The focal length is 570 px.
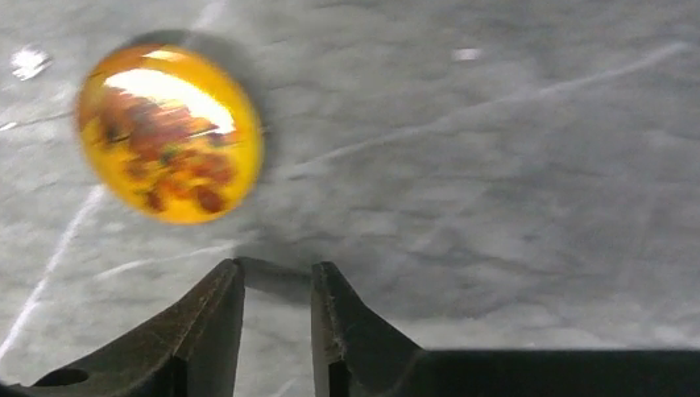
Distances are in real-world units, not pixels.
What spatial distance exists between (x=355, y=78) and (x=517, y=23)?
3.6 cm

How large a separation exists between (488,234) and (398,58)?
5.1 cm

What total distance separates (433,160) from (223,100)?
5.2 cm

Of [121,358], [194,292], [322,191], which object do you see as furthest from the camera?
[322,191]

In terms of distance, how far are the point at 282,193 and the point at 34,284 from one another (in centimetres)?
7.4

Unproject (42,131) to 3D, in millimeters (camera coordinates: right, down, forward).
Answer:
(-73, -16, 130)

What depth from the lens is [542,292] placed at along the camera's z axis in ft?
0.520

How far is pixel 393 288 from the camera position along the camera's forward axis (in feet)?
0.510

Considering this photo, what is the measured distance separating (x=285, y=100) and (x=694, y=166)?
9.9 cm

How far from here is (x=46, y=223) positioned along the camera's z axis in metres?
0.141

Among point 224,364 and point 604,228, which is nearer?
point 224,364

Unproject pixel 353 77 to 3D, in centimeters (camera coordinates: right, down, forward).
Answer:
(0.1, -2.7, 12.9)

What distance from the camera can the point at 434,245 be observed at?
0.150 metres

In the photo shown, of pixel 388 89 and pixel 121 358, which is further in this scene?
pixel 388 89

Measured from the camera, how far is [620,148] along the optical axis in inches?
5.53

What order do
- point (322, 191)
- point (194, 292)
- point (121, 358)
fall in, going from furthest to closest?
point (322, 191), point (194, 292), point (121, 358)

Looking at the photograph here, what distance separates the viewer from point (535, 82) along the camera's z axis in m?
0.132

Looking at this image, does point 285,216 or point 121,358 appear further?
point 285,216

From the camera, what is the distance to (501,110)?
0.135 meters

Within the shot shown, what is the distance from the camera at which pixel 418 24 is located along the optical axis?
0.125 m

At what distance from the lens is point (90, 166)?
132mm

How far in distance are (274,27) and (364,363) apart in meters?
0.076

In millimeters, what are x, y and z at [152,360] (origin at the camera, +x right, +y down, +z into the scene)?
(-28, 23, 79)
